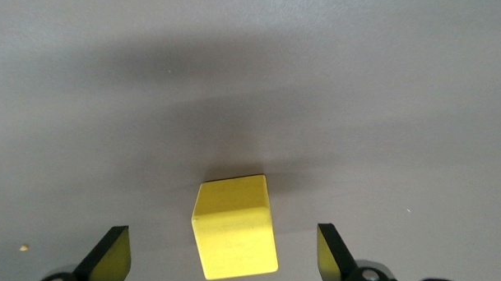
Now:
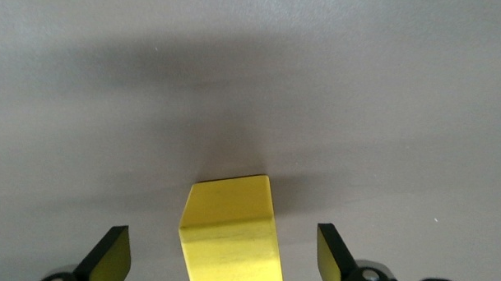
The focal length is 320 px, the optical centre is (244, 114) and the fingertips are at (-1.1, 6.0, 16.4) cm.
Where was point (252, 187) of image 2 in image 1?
[252, 186]
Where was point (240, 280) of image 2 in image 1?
[242, 261]
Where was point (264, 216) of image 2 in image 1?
[262, 209]
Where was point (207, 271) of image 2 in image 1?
[215, 254]
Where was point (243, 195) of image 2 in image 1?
[244, 191]
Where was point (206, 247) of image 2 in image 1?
[214, 234]
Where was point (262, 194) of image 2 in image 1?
[260, 191]
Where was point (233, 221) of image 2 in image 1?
[236, 213]
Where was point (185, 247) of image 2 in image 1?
[197, 234]
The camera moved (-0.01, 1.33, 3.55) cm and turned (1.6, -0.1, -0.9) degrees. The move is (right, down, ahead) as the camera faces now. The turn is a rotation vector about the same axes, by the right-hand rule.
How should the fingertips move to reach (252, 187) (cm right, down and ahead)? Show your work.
In image 1: (252, 186)
Lens distortion: small
Corrected for the turn = (252, 186) rotated by (-1.6, 0.1, 0.9) degrees = (251, 196)
Parallax in y = 196 - 187 = 9 px, too small to triangulate
Estimated depth ≈ 19.1 cm
Right of the camera = (x - centre x) * depth / focal length = (252 - 244) * 19.1 / 320 = 0.5 cm
Down from the camera = (y - centre y) * depth / focal length = (187 - 114) * 19.1 / 320 = 4.4 cm
From the fingertips = (right, down, depth) - fingertips = (0.5, 4.4, 19.1) - (-1.1, 6.0, 16.4) = (1.6, -1.6, 2.7) cm
Between the fingers? no
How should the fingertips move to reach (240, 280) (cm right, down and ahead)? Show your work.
In image 1: (242, 261)
Lens distortion: small
Corrected for the turn = (242, 261) rotated by (-1.6, 0.1, 0.9) degrees = (240, 272)
Parallax in y = 272 - 280 = -8 px, too small to triangulate
Estimated depth ≈ 17.2 cm
Right of the camera = (x - centre x) * depth / focal length = (240 - 244) * 17.2 / 320 = -0.2 cm
Down from the camera = (y - centre y) * depth / focal length = (280 - 114) * 17.2 / 320 = 8.9 cm
From the fingertips = (right, down, depth) - fingertips = (-0.2, 8.9, 17.2) - (-1.1, 6.0, 16.4) = (0.9, 2.9, 0.8) cm
Between the fingers? no
